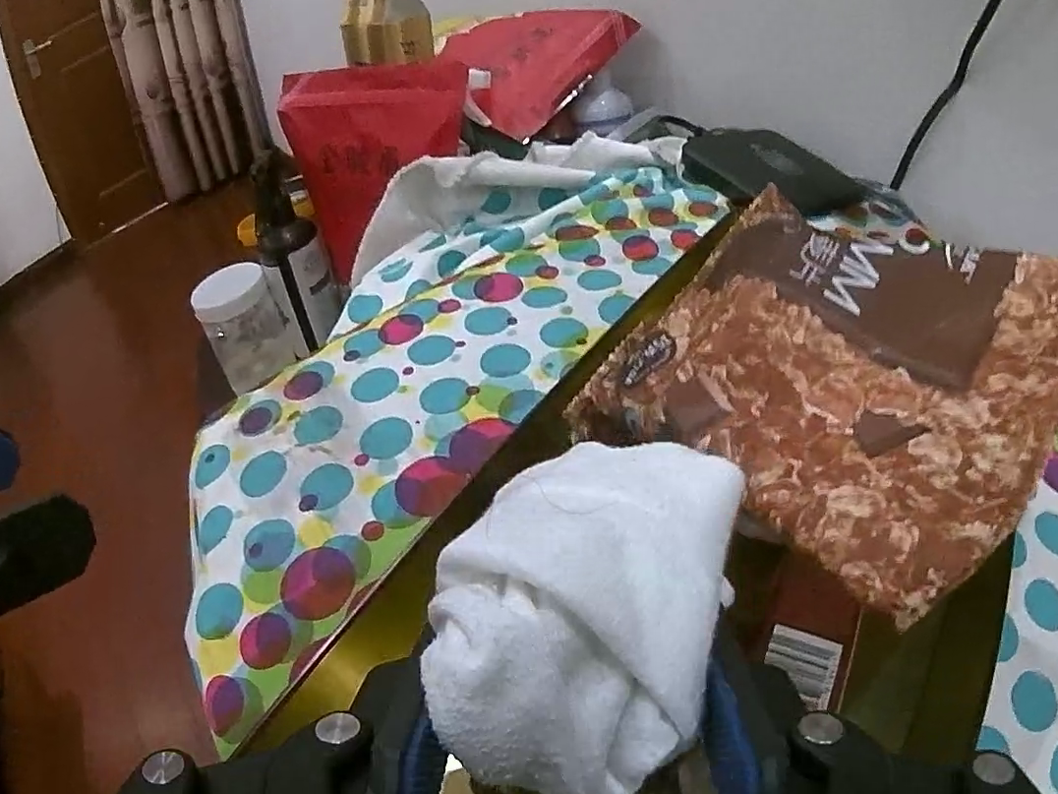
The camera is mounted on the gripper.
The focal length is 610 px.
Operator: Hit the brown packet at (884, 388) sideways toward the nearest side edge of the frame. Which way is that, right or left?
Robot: Right
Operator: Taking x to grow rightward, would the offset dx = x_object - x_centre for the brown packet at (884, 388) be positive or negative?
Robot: Positive
